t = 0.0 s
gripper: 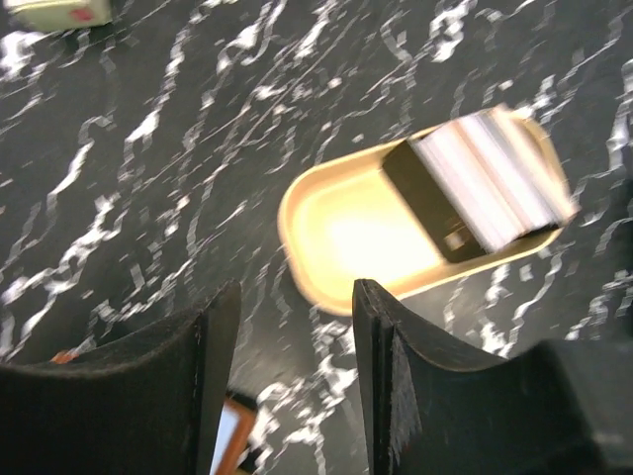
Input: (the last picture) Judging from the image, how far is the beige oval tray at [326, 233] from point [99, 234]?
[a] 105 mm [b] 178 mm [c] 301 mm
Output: [b]
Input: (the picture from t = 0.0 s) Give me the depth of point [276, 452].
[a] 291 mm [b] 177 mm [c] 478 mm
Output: [a]
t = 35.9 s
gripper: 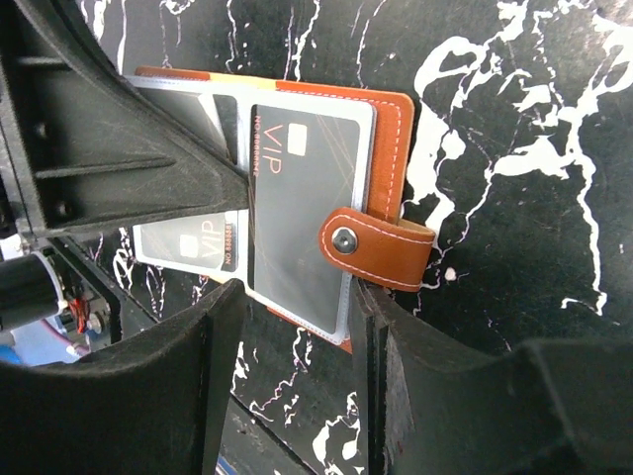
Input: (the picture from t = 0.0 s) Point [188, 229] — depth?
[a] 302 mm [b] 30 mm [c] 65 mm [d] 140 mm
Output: [a]
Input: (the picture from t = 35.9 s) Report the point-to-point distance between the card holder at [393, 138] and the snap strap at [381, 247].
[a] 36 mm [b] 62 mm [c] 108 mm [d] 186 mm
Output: [a]
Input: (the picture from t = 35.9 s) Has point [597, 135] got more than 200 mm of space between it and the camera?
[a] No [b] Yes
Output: [a]
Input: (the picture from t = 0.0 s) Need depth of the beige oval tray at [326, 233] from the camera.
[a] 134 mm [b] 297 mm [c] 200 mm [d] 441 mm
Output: [b]
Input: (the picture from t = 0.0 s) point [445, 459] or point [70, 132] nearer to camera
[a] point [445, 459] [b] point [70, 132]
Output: [a]
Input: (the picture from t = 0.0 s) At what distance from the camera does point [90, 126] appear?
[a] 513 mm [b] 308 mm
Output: [b]
